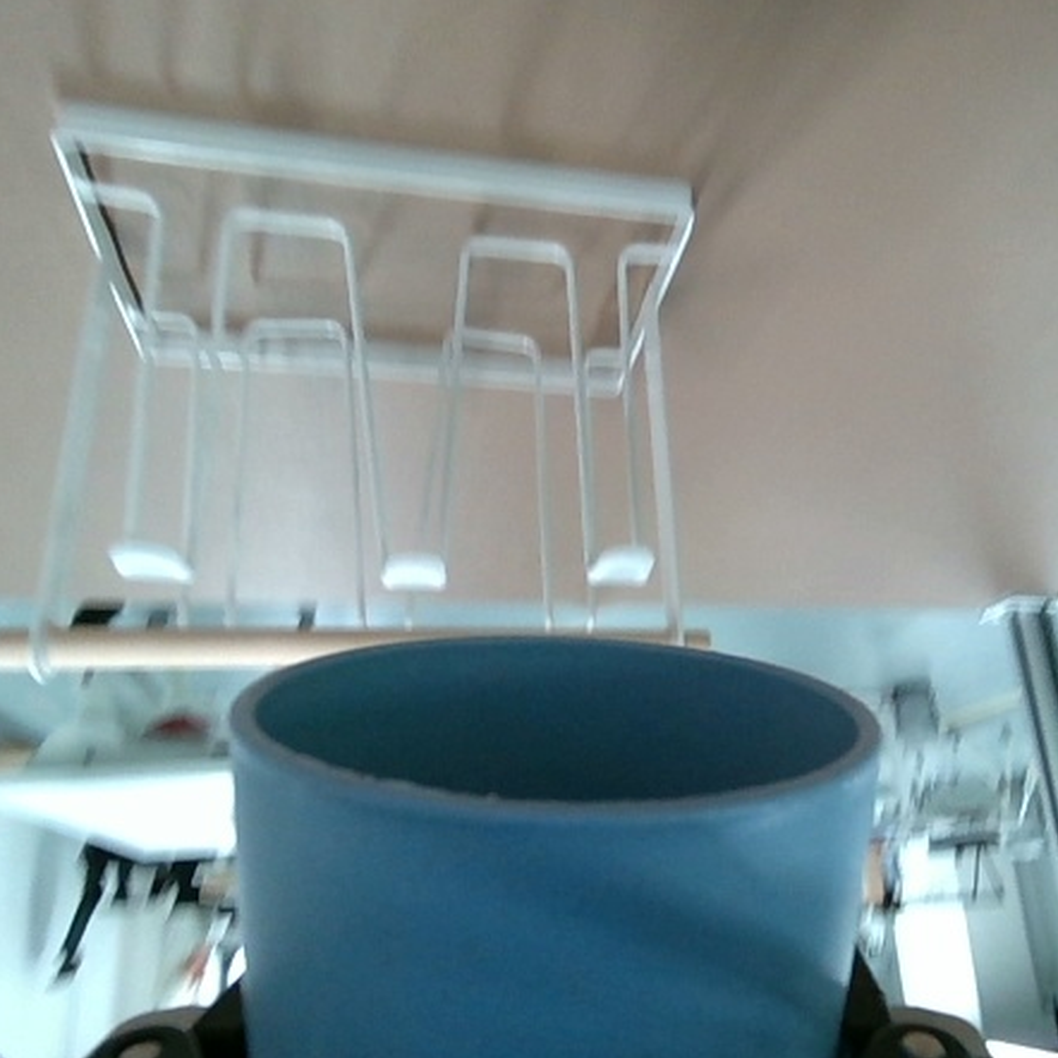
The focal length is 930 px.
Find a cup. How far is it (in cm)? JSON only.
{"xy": [551, 894], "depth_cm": 7.9}
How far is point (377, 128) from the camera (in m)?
0.32
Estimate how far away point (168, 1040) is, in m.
0.11
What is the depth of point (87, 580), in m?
0.68
